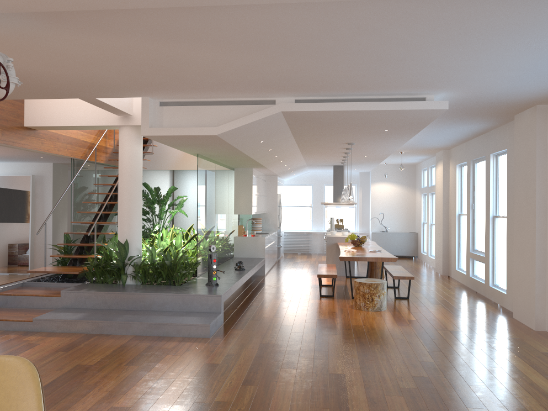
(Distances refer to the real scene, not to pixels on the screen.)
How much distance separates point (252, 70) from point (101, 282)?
13.3ft

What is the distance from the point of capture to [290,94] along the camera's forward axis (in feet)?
17.7

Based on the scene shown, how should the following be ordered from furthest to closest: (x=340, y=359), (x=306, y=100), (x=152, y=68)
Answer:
(x=306, y=100) > (x=340, y=359) > (x=152, y=68)

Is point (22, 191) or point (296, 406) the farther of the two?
point (22, 191)

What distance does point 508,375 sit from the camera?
4.30 meters

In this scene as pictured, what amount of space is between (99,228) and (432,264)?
26.2ft

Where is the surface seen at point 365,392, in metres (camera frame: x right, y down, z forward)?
(0.73, 1.48, 3.89)

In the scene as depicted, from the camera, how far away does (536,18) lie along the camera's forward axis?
319 cm

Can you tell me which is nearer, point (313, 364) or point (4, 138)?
point (313, 364)

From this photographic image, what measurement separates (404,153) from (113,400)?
920 cm

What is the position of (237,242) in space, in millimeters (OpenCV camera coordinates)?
(-786, 780, 10402)

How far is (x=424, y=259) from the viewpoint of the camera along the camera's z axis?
1316 centimetres

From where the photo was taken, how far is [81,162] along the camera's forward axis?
8.83 m

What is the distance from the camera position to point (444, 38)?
3.59 m

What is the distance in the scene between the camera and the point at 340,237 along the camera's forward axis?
10390mm

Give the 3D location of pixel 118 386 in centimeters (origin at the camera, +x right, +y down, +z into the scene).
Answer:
(-125, 147, 396)

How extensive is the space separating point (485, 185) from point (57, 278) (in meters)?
6.95

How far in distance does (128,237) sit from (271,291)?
2.76 metres

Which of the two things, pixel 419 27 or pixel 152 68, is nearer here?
pixel 419 27

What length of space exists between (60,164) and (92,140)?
2.11 m

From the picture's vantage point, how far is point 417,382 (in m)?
4.11

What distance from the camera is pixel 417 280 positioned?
32.2 ft

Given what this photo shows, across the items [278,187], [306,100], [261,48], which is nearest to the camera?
[261,48]
